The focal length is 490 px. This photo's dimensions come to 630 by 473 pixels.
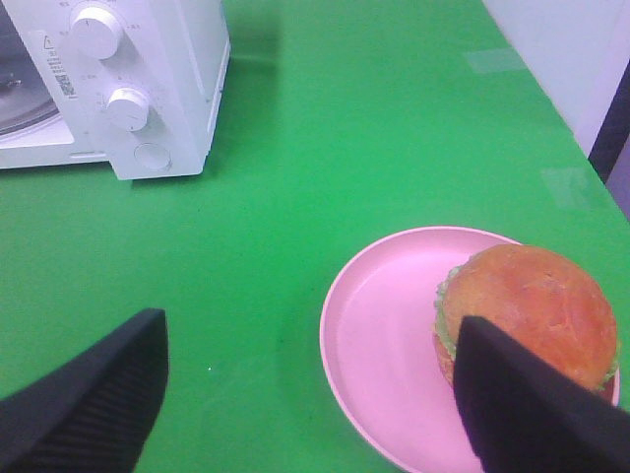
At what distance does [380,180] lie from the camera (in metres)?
0.52

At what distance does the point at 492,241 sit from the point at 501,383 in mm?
349

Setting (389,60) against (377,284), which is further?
(389,60)

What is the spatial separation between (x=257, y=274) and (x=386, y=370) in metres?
0.14

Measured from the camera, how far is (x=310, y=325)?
1.345 feet

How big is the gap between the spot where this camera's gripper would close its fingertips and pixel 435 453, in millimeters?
262

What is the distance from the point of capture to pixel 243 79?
676mm

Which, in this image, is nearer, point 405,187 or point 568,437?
point 568,437

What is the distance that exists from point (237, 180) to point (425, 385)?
0.29 meters

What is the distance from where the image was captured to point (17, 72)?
23.49 inches

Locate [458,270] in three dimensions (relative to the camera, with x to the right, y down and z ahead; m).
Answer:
(0.104, 0.038, 0.360)

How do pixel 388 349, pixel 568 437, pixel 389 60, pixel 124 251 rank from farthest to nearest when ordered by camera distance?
pixel 389 60 → pixel 124 251 → pixel 388 349 → pixel 568 437

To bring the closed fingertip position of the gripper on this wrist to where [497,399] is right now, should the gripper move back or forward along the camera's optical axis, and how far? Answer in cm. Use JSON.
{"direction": "back", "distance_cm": 2.1}

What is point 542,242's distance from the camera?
0.45 metres

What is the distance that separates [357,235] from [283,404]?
0.17 meters

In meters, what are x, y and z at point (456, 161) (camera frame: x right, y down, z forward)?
(0.152, -0.062, 0.532)

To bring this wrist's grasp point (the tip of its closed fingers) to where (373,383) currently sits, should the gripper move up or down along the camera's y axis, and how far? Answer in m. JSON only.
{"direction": "down", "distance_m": 0.093}

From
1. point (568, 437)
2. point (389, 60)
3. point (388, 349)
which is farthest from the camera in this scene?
point (389, 60)

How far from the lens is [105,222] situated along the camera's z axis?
510 millimetres

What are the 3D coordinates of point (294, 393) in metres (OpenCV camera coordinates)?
(-0.016, 0.132, 0.372)

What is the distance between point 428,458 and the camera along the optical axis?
0.33 meters

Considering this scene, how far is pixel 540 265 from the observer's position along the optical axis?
30.8 centimetres

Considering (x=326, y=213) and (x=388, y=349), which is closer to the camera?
(x=388, y=349)

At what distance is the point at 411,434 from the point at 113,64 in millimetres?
381

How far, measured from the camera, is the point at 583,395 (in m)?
0.09

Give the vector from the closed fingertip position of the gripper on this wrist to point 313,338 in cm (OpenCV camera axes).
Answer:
(-0.2, 6.7, 28.1)

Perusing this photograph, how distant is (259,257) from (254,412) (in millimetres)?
144
